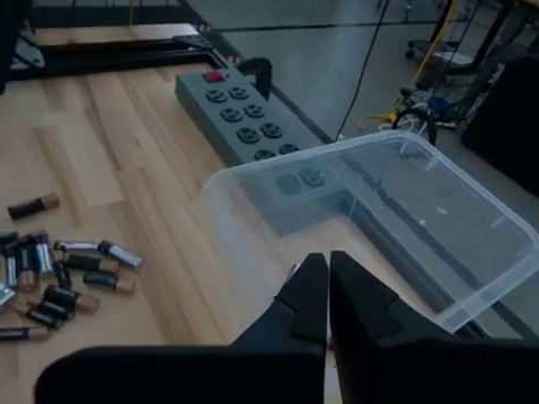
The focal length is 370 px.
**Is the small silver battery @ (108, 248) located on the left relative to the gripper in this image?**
yes

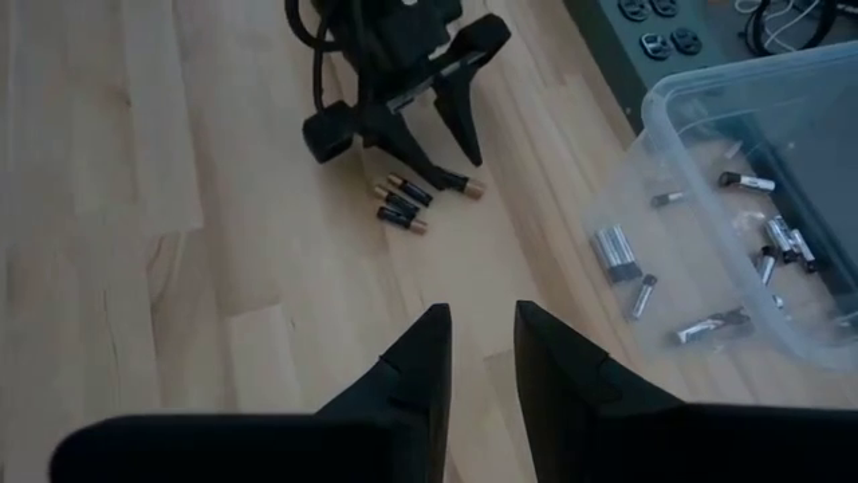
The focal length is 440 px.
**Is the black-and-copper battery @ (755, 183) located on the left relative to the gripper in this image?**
no

